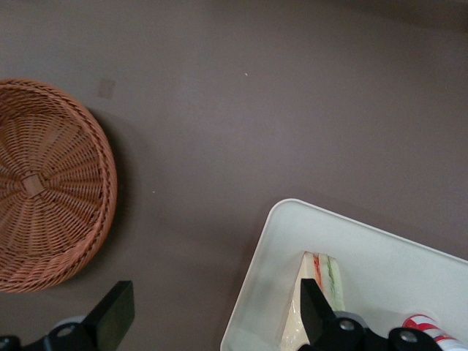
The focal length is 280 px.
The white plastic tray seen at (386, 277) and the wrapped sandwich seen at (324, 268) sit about 9.1 cm from each other.
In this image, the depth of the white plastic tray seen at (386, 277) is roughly 39.4 cm.
